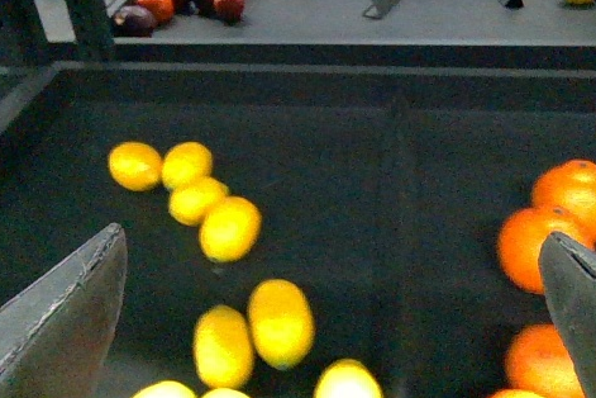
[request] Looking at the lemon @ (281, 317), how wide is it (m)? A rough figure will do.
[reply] 0.06
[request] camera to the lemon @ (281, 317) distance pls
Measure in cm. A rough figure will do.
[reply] 49
